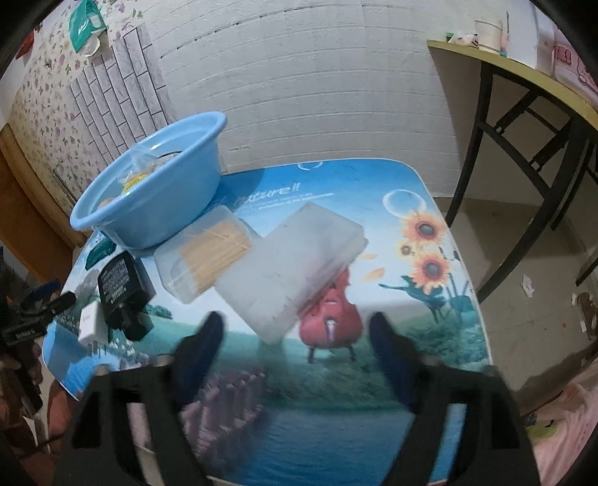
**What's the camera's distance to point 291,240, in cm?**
About 17.7 cm from the camera.

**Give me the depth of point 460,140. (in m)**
That's 0.617 m.

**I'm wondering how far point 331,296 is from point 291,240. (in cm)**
Just about 5.3 cm.

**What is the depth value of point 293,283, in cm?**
Looks like 15.3 cm.

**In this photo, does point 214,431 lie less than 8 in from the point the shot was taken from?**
Yes

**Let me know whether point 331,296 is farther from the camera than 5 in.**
Yes

